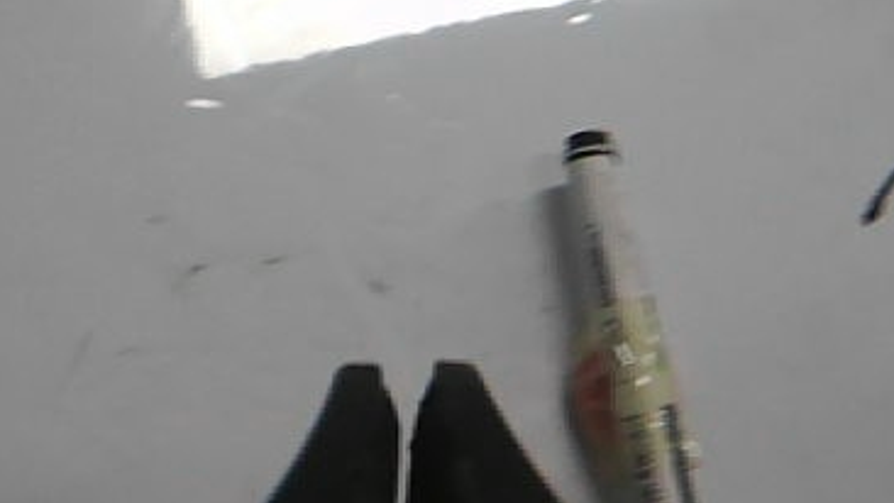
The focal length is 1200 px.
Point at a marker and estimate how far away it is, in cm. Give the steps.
Position in the image: (626, 387)
Edge pixels: (574, 406), (674, 380)
Size in pixels = √((674 − 574)² + (406 − 380)²) = 103 px
True size ≈ 2.7 cm
Distance from the camera = focal length × true size ÷ size in pixels = 1200 × 2.7 ÷ 103 = 31.5 cm
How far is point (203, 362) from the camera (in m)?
0.324
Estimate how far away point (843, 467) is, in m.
0.339
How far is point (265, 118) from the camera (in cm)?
35.1
